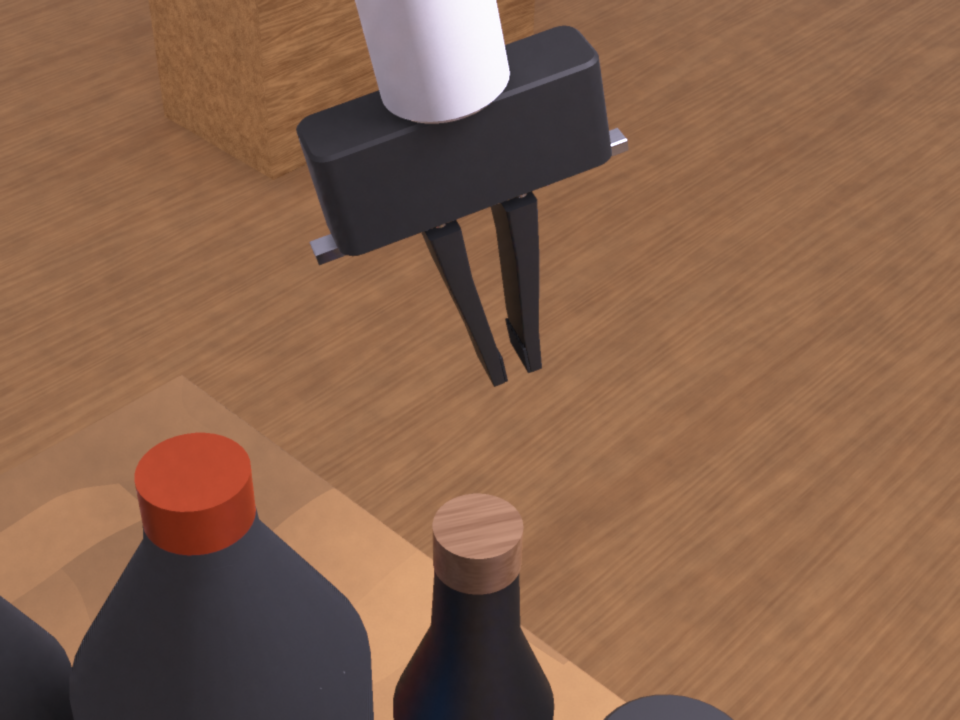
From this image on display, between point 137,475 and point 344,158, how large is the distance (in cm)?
18.0

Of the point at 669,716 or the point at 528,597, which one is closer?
the point at 669,716

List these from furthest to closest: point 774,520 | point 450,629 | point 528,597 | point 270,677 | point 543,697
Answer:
point 774,520 > point 528,597 > point 543,697 > point 450,629 > point 270,677

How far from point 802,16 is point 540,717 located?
2.824m

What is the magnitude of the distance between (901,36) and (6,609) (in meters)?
2.899

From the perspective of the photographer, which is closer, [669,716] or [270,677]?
[270,677]

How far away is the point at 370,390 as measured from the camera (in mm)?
2088

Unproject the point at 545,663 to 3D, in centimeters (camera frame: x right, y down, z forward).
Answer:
(3.3, 15.3, 71.4)

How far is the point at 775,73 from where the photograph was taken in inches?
113.88

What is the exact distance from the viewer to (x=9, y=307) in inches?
87.80

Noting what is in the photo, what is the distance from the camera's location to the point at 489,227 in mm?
2432

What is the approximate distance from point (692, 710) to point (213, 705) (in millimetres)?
238

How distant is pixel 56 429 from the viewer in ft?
6.591

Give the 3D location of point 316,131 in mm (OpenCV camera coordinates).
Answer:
(-60, -84, 520)

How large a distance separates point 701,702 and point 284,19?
6.555ft

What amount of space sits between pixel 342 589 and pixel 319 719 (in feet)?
1.170

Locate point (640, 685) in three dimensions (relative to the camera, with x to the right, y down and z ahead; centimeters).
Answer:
(19.0, 38.6, 167.6)

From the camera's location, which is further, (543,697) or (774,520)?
(774,520)

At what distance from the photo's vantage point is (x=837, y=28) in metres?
3.060

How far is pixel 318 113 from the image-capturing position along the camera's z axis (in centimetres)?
52.8

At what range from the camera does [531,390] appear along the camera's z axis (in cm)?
209.5

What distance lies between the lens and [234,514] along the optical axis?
0.365 meters

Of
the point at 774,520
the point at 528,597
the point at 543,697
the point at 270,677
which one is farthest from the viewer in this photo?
the point at 774,520
